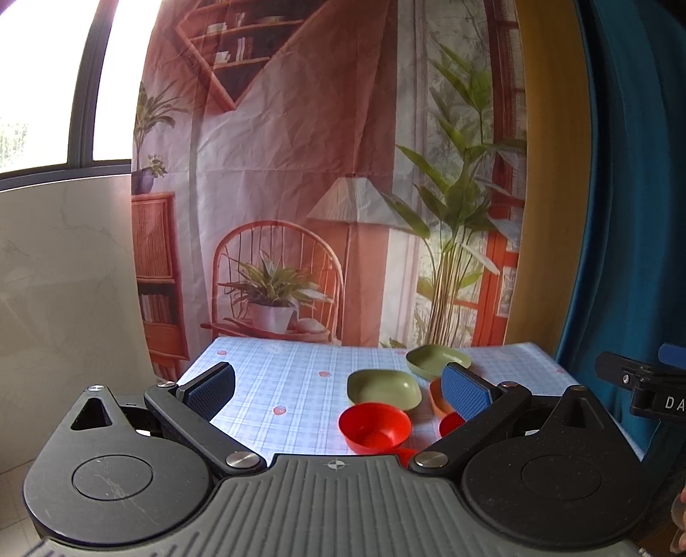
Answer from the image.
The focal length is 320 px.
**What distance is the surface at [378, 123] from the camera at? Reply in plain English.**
The distance from the camera to the surface at [378, 123] is 28.9 inches.

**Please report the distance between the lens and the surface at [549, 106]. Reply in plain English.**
Measured from the camera, the surface at [549, 106] is 25.7 inches away.

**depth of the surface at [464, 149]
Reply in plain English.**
The scene depth at the surface at [464, 149] is 28.9 inches.

